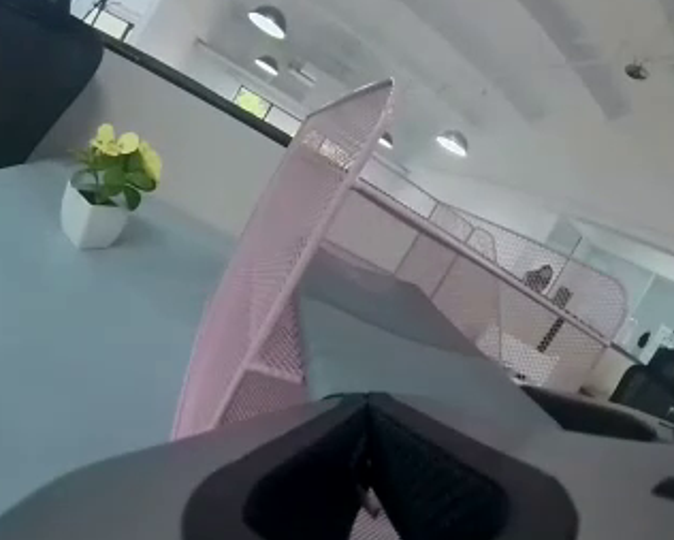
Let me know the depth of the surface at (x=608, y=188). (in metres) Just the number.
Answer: 2.88
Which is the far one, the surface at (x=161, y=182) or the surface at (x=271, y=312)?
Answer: surface at (x=161, y=182)
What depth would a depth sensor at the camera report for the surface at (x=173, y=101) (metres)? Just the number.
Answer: 0.56
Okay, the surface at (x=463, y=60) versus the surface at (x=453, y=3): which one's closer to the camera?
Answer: surface at (x=453, y=3)
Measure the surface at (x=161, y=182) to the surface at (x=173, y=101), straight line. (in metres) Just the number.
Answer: 0.17
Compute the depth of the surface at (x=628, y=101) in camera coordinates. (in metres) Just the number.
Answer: 2.43
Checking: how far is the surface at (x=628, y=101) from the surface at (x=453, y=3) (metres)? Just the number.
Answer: 2.28
